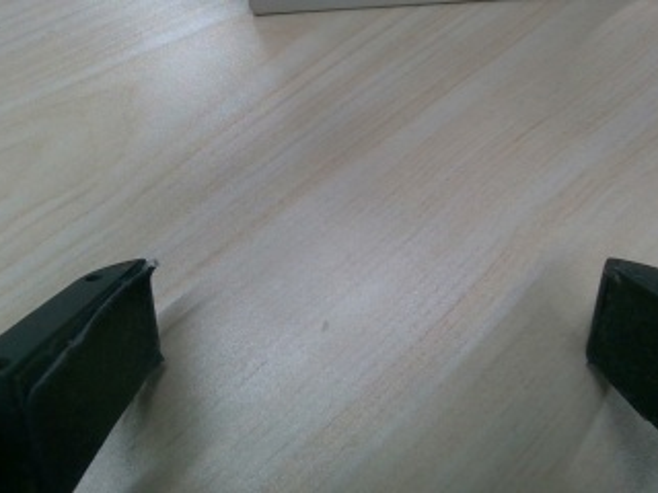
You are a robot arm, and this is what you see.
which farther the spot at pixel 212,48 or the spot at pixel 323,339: the spot at pixel 212,48
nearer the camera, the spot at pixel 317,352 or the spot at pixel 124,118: the spot at pixel 317,352
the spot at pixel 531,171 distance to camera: 12.1 cm
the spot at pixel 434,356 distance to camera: 9.9 cm
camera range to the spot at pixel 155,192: 11.7 cm
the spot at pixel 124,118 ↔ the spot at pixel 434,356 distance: 10.7 cm
